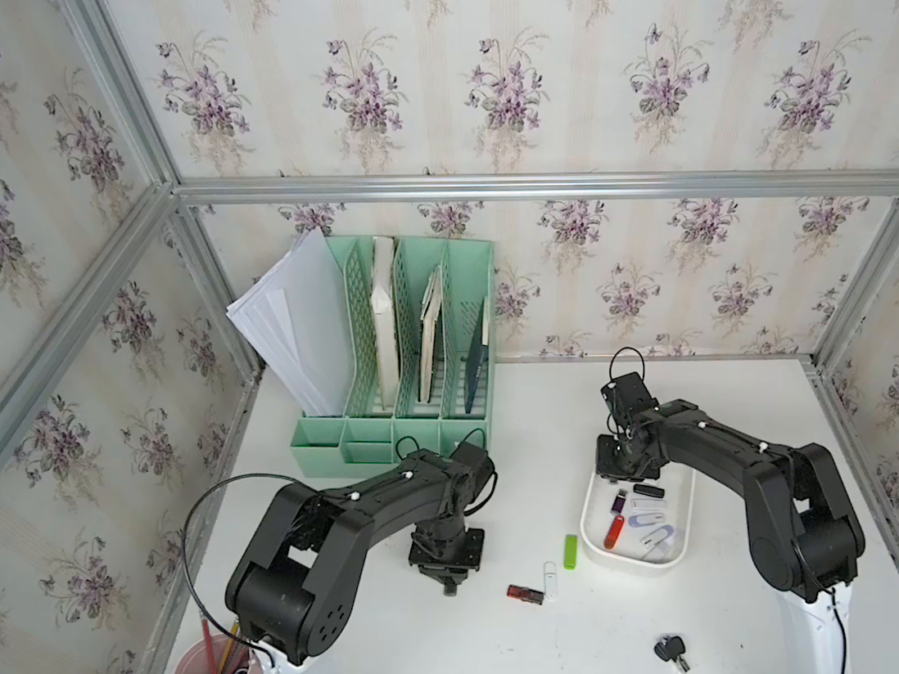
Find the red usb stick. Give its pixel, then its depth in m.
(611, 539), 0.962 m
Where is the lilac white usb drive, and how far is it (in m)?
(666, 533), 0.971 m
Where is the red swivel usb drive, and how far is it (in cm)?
(531, 595), 90.5 cm
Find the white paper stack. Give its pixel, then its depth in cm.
(300, 315), 96.2 cm
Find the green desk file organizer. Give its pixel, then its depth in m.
(418, 326), 1.013 m
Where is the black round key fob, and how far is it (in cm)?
(670, 649), 83.0 cm
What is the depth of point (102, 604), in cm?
82.4
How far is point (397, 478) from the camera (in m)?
0.644
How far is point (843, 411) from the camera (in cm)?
121.6
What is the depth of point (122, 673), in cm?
85.5
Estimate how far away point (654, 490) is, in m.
1.025
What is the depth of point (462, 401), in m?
1.162
